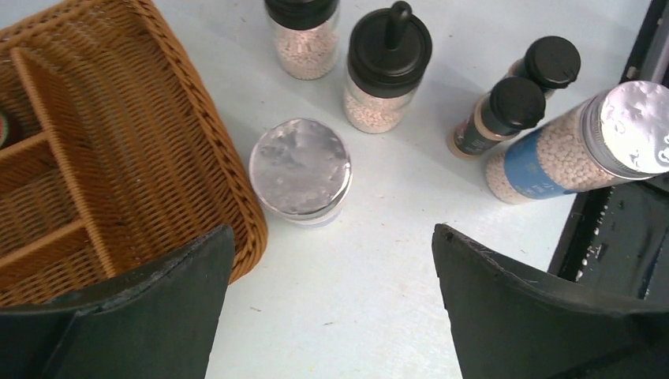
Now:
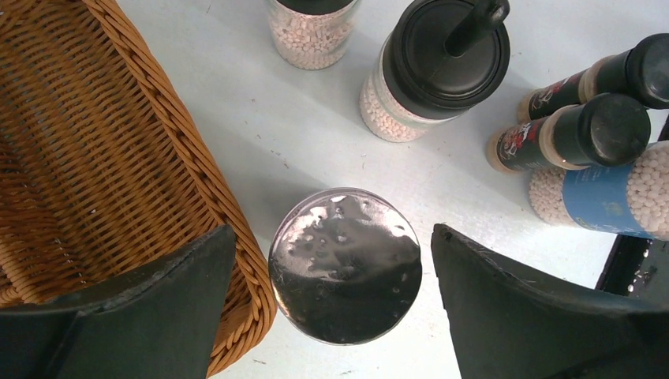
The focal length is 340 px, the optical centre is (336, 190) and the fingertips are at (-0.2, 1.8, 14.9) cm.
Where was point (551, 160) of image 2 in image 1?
[484, 135]
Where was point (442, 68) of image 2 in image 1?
[384, 58]
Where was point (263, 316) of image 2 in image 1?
[255, 249]
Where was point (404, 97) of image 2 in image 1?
[363, 83]
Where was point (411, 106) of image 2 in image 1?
[369, 90]
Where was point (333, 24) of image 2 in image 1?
[318, 37]
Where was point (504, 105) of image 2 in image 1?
[462, 105]
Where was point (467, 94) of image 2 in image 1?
[405, 73]
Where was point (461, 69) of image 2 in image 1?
[398, 57]
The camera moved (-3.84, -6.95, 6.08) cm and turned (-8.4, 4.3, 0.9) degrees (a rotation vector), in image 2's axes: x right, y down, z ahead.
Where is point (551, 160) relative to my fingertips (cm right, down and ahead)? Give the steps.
Same point in image 1: (484, 135)
Lens distortion: small
Without the rotation = (484, 135) rotated by (8.4, -4.3, -0.9) degrees = (458, 82)
Parallax in x = 458 − 551 = -93 px
Pixels from centre = 458 − 336 = 122 px
Depth = (focal length × move right − pixels from centre × move ahead) ÷ parallax = (340 × (-3.84) − 122 × 6.08) ÷ (-93) = (-1305.6 − 741.76) ÷ (-93) = -2047.36 ÷ (-93) = 22.0 cm
Right of the camera ≈ 14.1 cm
Down from the camera ≈ -2.0 cm
From the fingertips = (right, down, depth) − fingertips = (14.1, -2.0, 22.0) − (-0.2, 1.8, 14.9) = (14.3, -3.8, 7.1) cm
Between the fingers? no
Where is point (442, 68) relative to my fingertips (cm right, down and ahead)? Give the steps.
Same point in image 1: (384, 58)
Lens distortion: small
Without the rotation = (384, 58) rotated by (8.4, -4.3, -0.9) degrees = (358, -3)
Parallax in x = 358 − 442 = -84 px
Pixels from centre = 358 − 336 = 22 px
Depth = (focal length × move right − pixels from centre × move ahead) ÷ parallax = (340 × (-3.84) − 22 × 6.08) ÷ (-84) = (-1305.6 − 133.76) ÷ (-84) = -1439.36 ÷ (-84) = 17.1 cm
Right of the camera = (x − centre x) × depth ÷ focal length = (442 − 336) × 17.1 ÷ 340 = 5.3 cm
Down from the camera = (y − centre y) × depth ÷ focal length = (68 − 190) × 17.1 ÷ 340 = -6.1 cm
From the fingertips = (right, down, depth) − fingertips = (5.3, -6.1, 17.1) − (-0.2, 1.8, 14.9) = (5.5, -7.9, 2.2) cm
Between the fingers? no
